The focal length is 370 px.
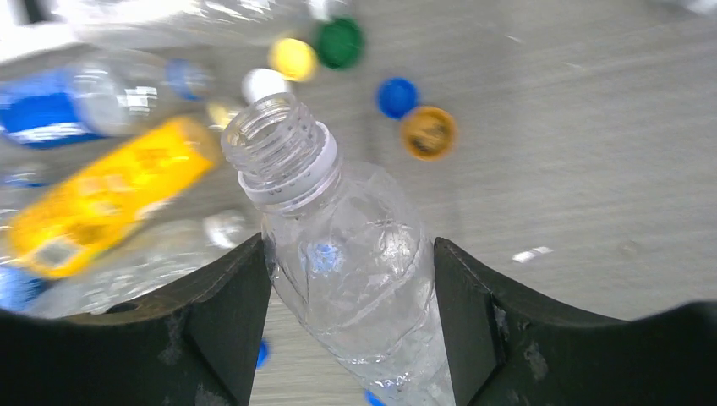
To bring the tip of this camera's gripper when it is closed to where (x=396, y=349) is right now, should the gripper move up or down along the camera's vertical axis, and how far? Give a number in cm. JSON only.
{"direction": "down", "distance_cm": 4.1}

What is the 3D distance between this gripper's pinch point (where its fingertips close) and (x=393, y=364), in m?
0.053

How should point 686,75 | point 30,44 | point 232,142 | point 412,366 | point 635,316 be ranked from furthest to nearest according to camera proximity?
point 30,44 > point 635,316 > point 686,75 > point 412,366 > point 232,142

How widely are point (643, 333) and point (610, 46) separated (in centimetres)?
29.1

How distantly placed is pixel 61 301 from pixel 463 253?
358mm

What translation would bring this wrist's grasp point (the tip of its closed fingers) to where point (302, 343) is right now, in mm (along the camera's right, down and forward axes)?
(-52, 115, 195)

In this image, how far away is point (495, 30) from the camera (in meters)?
0.268

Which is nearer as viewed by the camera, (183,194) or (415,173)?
(415,173)

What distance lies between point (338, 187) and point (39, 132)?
0.986 ft

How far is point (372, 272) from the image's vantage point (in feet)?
0.425

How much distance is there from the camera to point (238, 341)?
10.5 cm

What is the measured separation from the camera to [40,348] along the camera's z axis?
45 millimetres

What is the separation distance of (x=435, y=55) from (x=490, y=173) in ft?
0.331

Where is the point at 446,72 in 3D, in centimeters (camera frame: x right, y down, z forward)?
(6.6, -10.1, 27.9)

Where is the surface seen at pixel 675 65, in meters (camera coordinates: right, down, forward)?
(0.222, -0.098, 0.255)

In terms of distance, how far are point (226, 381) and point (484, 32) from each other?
0.909 feet

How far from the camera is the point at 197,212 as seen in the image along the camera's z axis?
0.335 metres

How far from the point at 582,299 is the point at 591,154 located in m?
0.118

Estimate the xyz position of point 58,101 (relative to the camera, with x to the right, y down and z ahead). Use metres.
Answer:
(-0.228, -0.078, 0.273)

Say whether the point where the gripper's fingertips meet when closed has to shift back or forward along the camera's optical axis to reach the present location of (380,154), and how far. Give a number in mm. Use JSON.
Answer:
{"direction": "forward", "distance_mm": 149}

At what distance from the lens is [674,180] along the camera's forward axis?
0.269m

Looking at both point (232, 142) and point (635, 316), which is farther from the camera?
point (635, 316)

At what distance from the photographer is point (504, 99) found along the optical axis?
27.6 cm

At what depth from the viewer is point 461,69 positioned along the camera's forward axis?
0.277 meters

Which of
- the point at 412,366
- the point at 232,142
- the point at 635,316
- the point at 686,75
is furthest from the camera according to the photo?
the point at 635,316

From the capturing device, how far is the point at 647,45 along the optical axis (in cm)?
25.5

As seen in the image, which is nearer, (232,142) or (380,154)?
(232,142)
